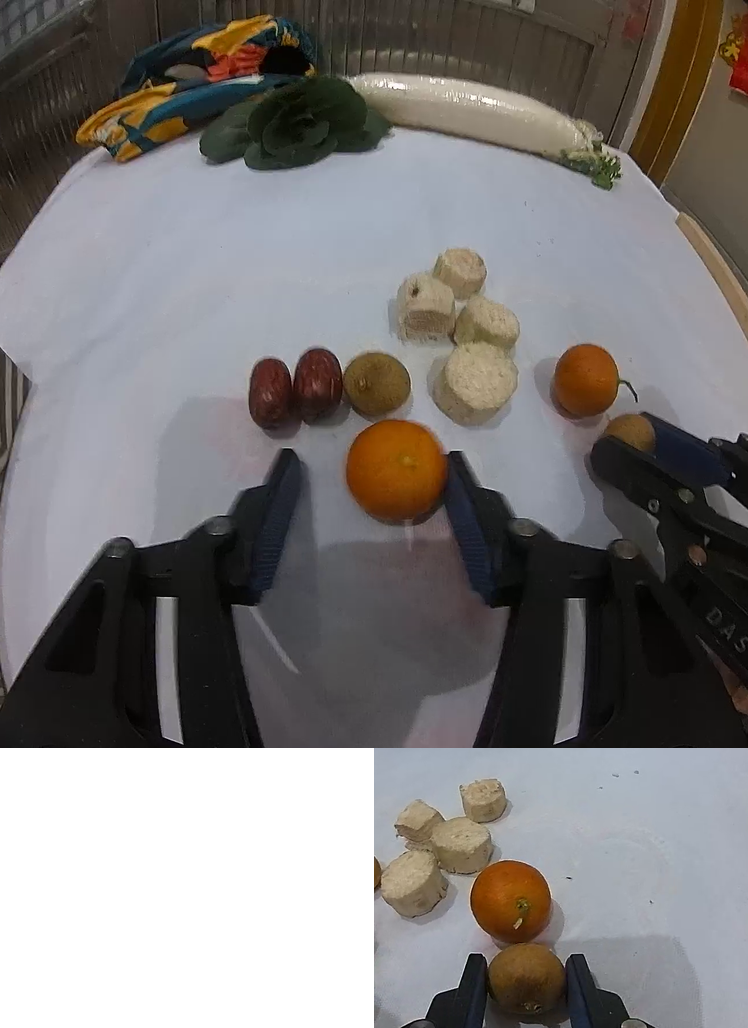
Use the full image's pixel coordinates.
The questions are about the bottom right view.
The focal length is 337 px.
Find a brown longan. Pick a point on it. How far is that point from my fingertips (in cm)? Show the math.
Where the fingertips would meet: pixel (522, 973), depth: about 12.9 cm
Brown longan: pixel (526, 978), depth: about 10.7 cm
Ahead = object depth - fingertip depth = 10.7 - 12.9 = -2.2 cm
Right of the fingertips: about 0.1 cm
Down from the fingertips: about -0.4 cm
Straight-line distance = sqrt(ahead^2 + right^2 + down^2) = sqrt((-2.2)^2 + 0.1^2 + (-0.4)^2) = 2.2 cm
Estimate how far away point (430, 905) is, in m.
0.159
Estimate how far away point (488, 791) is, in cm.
19.3
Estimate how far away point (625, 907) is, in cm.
14.4
